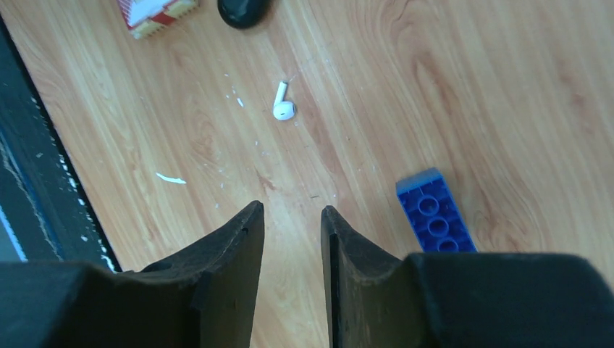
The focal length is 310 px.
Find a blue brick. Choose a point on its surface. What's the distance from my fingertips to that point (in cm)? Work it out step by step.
Where the fingertips would meet: at (291, 209), depth ~ 14.9 cm
Blue brick: at (423, 192), depth ~ 20.9 cm
Forward = object depth - fingertip depth = 20.9 - 14.9 = 6.0 cm
Right of the fingertips ~ 8.6 cm
Down from the fingertips ~ -0.4 cm
Total distance = sqrt(forward**2 + right**2 + down**2) = sqrt(6.0**2 + 8.6**2 + (-0.4)**2) = 10.5 cm
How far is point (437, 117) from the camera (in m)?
0.235
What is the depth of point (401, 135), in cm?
24.4
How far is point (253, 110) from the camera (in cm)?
27.2
